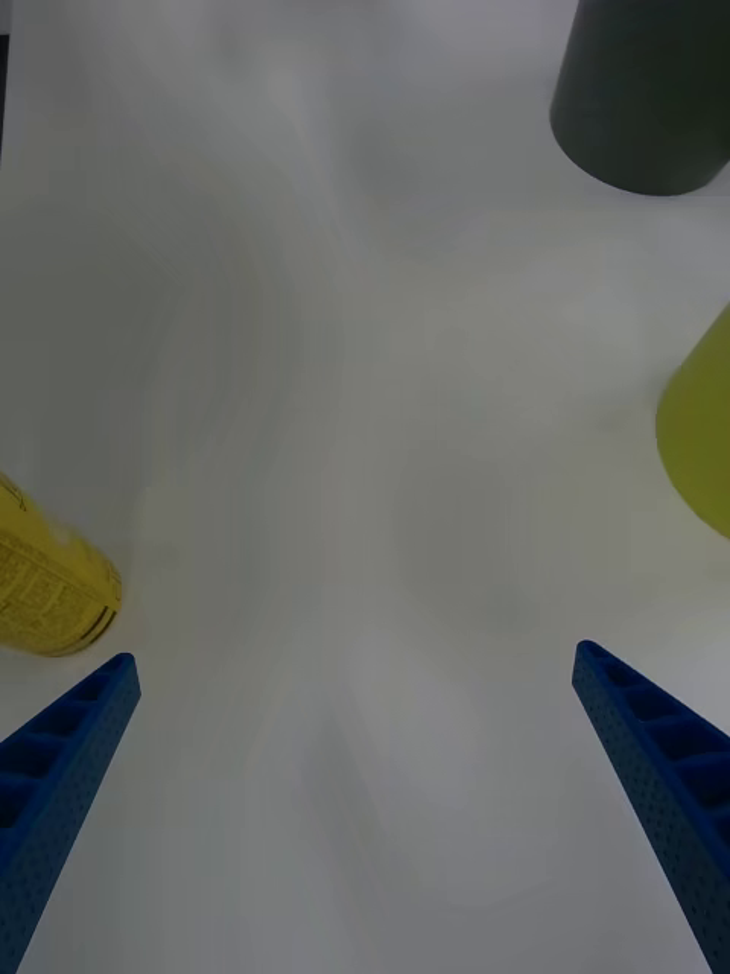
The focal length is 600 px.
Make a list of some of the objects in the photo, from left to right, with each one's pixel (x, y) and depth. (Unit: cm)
yellow can: [58, 594]; 26.2 cm
dark gray cup: [641, 102]; 42.1 cm
yellow can: [692, 429]; 35.6 cm

